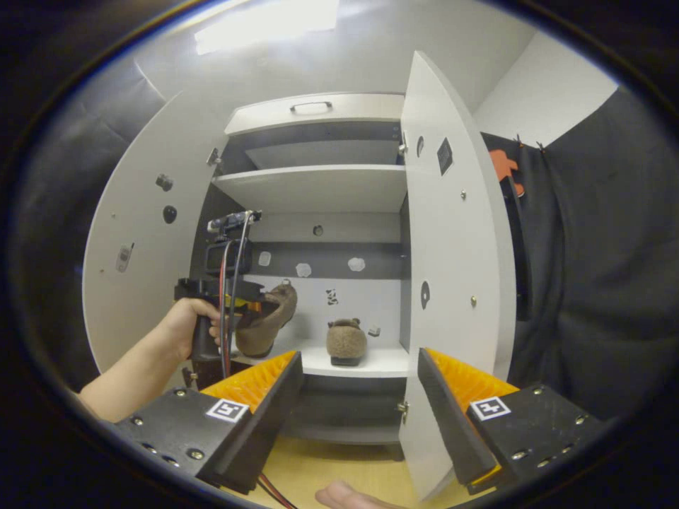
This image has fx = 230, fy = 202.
The handle at (x=310, y=107) appears at a camera distance of 0.493 m.
In camera coordinates, pixel (x=321, y=195) has a depth of 0.596 m.
As for pixel (x=546, y=300) and the resting shoe at (x=346, y=341), the farther away is pixel (x=546, y=300).
Relative to the camera, pixel (x=252, y=340) sits at a depth of 0.357 m.
Pixel (x=521, y=359) is at a depth of 0.607 m.
